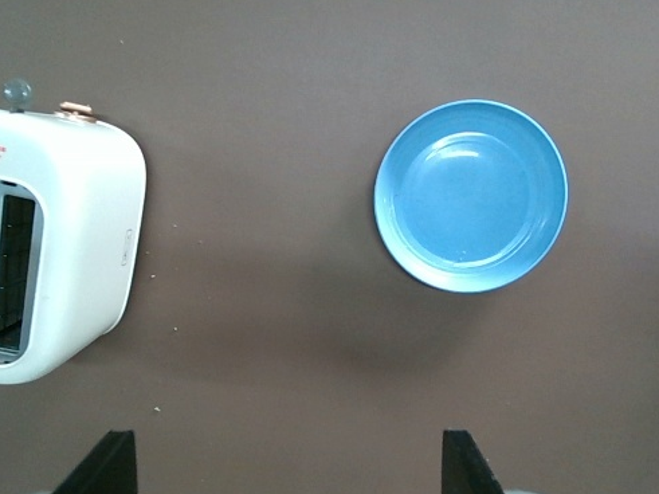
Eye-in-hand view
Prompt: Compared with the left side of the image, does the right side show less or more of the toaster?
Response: less

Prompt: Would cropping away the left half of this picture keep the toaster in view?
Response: no

